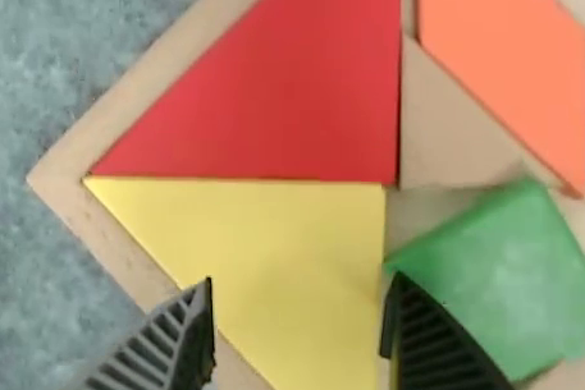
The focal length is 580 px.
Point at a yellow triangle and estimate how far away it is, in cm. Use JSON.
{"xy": [279, 262], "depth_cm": 13.1}
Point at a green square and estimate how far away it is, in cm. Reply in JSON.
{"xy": [510, 275], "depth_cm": 12.3}
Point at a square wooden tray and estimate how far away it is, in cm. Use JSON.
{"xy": [53, 183], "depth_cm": 13.5}
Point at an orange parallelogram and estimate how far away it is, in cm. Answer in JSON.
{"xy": [503, 31], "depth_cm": 12.3}
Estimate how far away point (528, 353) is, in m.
0.125
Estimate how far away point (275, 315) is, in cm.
13.1
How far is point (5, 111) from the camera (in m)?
0.143
